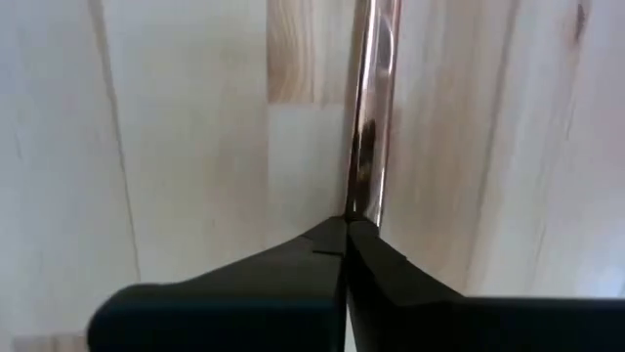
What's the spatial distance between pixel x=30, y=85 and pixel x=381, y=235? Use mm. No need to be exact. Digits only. 114
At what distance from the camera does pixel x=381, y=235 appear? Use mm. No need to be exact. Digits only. 113
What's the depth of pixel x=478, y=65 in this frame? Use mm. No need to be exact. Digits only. 101
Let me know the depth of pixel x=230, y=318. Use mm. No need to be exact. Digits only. 35
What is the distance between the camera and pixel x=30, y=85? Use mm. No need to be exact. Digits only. 86
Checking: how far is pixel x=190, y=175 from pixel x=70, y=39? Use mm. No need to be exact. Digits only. 47
